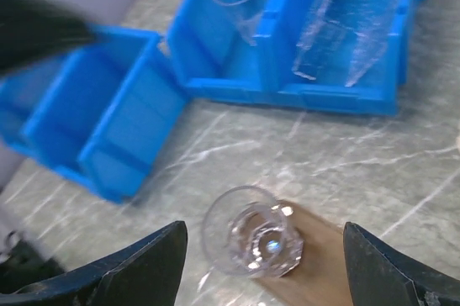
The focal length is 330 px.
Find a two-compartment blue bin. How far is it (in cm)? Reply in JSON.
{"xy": [92, 111], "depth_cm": 55.2}
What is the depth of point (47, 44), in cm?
17.5
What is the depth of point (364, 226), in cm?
37.7
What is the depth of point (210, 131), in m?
0.507
